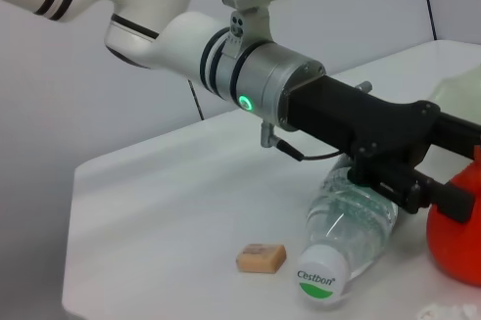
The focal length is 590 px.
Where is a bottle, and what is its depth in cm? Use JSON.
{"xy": [352, 219], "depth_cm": 39.4}
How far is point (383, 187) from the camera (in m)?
0.367
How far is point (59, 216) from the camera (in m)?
0.879
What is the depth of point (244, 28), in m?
0.418
